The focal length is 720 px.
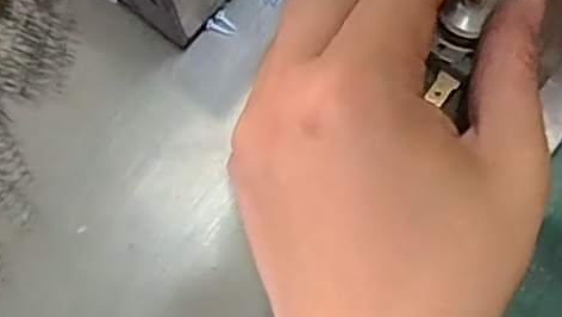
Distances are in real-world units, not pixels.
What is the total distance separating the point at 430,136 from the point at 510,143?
0.100 ft

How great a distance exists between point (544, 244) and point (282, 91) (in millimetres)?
133

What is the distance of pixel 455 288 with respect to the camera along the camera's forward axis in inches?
7.25

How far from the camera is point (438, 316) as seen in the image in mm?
182

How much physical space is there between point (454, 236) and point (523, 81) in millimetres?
54

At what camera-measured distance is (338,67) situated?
176 mm

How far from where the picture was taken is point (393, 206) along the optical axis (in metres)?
0.177

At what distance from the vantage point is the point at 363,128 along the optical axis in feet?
0.567

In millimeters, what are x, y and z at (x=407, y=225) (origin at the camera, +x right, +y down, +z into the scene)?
(32, 17, 179)

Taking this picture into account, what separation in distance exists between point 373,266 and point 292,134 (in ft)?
0.129

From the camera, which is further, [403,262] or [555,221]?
[555,221]

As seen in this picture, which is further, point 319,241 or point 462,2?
point 462,2

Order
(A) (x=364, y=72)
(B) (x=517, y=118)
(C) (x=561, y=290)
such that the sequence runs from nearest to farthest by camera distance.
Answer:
(A) (x=364, y=72)
(B) (x=517, y=118)
(C) (x=561, y=290)

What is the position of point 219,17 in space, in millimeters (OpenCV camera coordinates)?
(-23, -53, 267)

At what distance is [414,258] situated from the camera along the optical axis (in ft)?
0.591

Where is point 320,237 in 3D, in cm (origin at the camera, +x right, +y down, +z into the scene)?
(1.0, 2.1, 18.6)

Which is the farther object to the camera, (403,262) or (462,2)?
(462,2)

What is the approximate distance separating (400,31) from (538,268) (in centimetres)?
12.4

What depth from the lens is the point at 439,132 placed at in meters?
0.182

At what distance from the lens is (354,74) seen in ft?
0.572

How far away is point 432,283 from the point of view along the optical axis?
0.597ft

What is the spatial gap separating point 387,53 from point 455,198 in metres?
0.042

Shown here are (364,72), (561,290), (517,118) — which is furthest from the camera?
(561,290)
